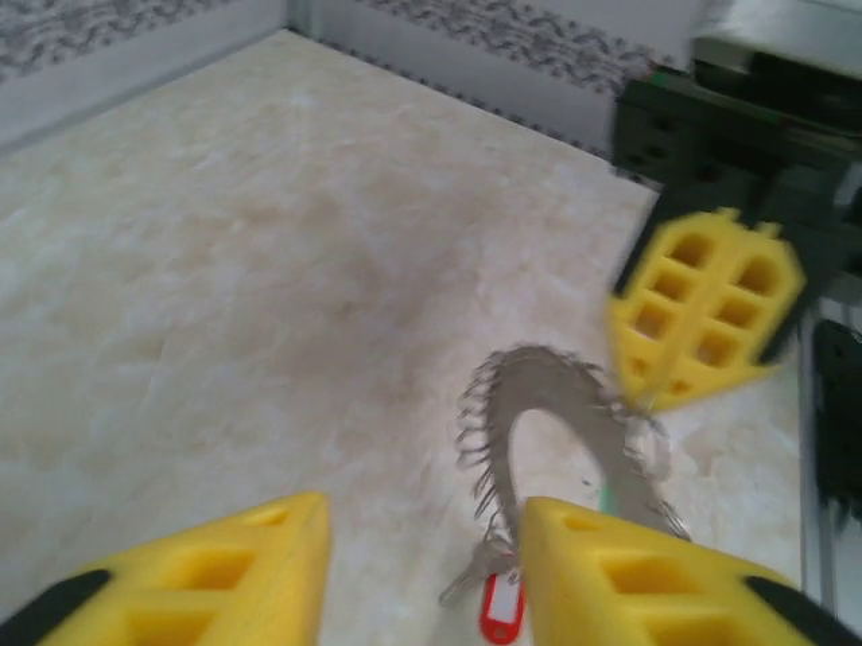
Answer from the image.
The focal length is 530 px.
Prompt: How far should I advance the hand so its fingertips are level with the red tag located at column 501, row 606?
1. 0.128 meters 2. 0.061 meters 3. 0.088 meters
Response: 1

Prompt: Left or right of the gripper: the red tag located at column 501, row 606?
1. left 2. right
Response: 2

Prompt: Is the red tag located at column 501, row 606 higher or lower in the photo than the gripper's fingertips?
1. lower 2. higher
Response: 1

